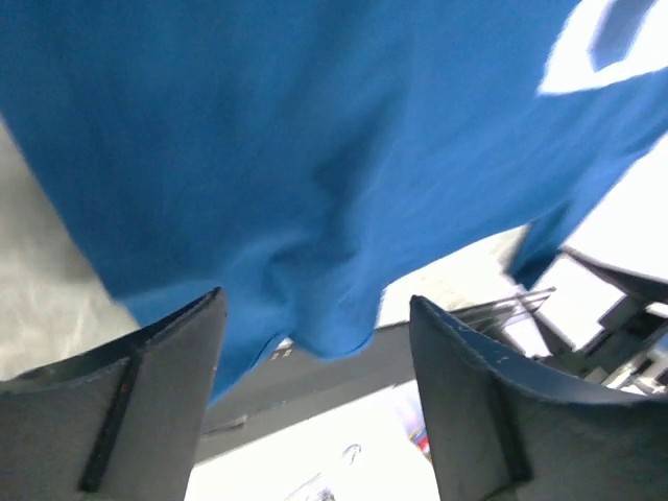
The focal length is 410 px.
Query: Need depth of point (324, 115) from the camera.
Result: 15.8 centimeters.
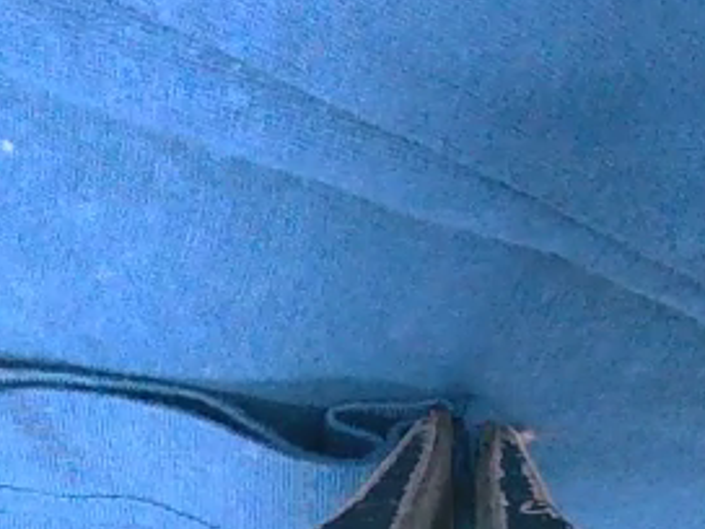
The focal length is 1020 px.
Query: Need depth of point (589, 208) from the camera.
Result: 12.3 centimeters.
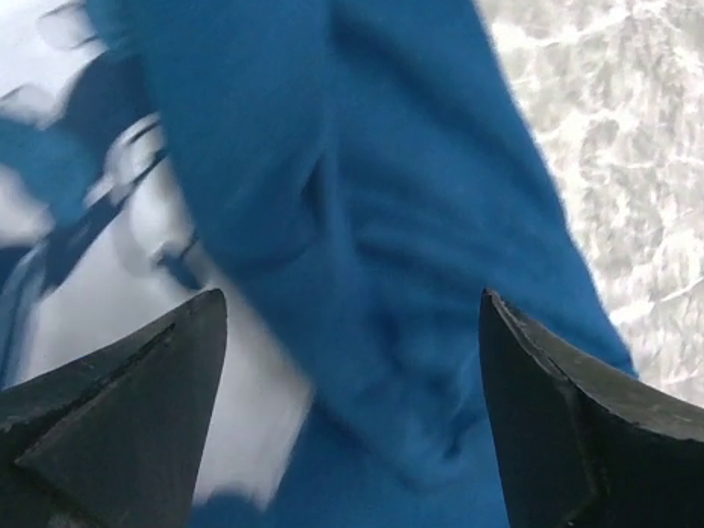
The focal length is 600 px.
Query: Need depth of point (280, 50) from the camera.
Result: 13.5 centimeters.
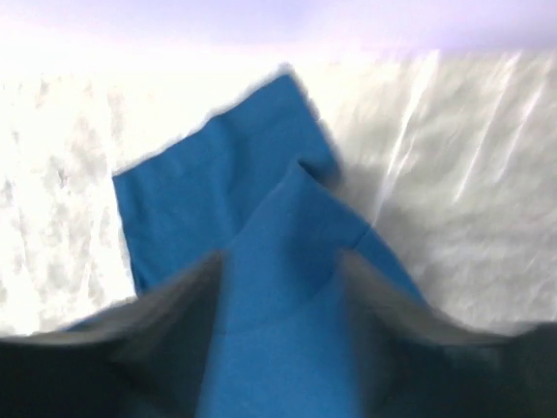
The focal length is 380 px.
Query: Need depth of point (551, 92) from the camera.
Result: 20.5 centimeters.
